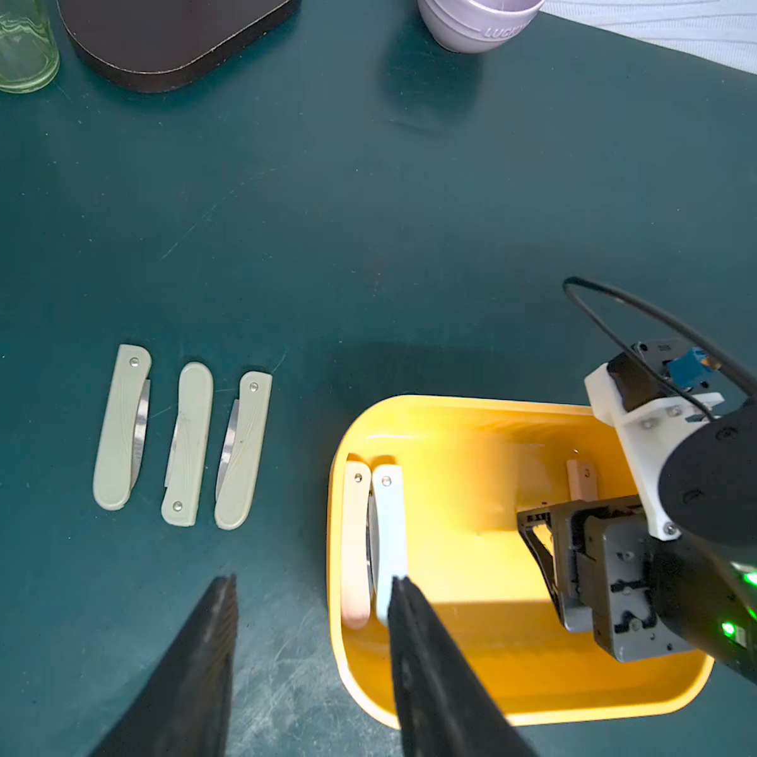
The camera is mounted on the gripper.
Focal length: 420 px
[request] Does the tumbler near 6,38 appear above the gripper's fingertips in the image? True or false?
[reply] True.
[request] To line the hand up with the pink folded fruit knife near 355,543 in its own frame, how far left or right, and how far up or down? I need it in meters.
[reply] Right: 0.025 m; down: 0.132 m.
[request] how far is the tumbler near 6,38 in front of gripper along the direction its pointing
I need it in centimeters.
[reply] 28.3 cm.
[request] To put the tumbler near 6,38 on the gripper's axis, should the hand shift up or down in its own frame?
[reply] Up.
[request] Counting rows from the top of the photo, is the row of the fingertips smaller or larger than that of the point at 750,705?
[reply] Smaller.
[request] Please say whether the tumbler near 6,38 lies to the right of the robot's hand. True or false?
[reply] False.
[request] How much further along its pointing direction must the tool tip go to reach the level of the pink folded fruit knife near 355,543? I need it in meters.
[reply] 0.137 m.
